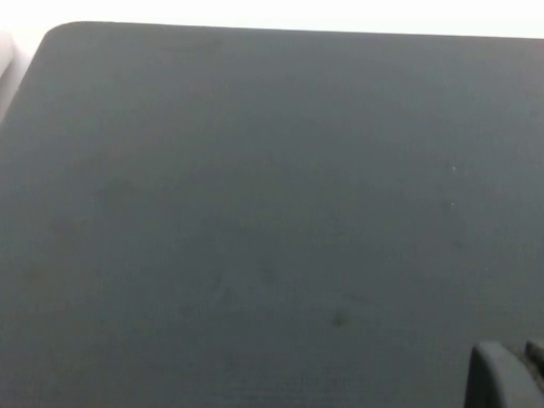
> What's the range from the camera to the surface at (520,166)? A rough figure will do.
It's roughly 0.44m from the lens.
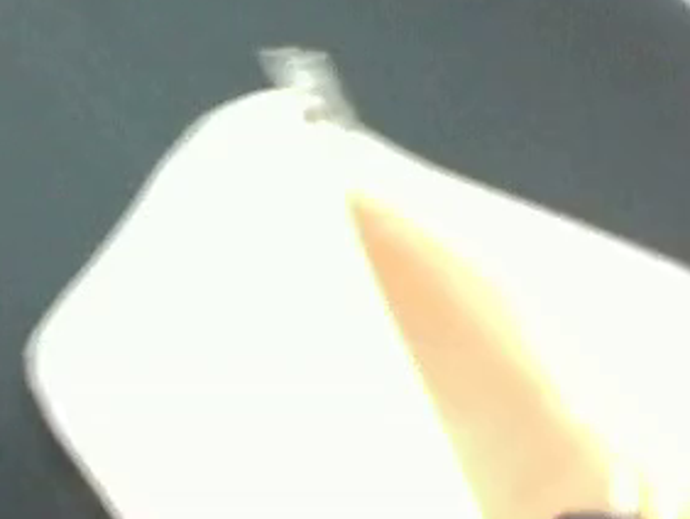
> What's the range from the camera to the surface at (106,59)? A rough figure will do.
It's roughly 0.29m from the lens.
